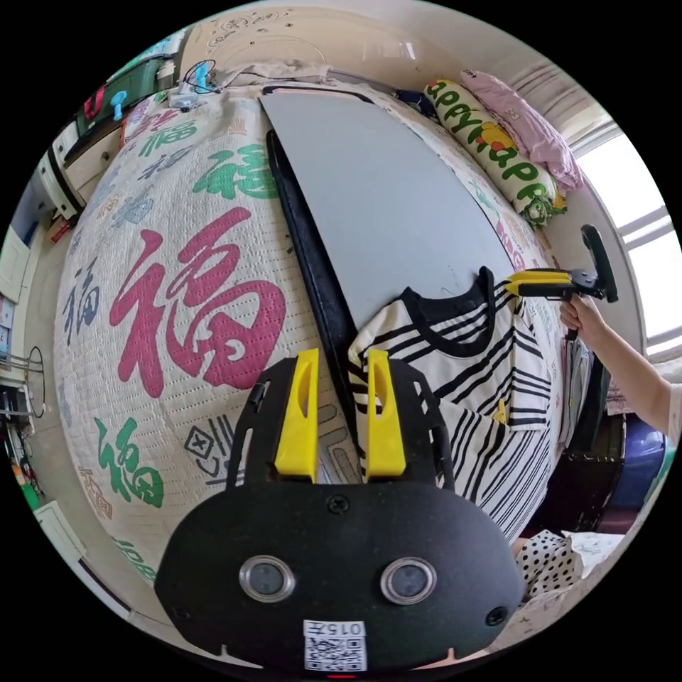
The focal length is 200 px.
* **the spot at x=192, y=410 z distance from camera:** 0.13 m.
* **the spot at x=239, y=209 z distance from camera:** 0.17 m.
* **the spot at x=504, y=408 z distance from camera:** 0.21 m.
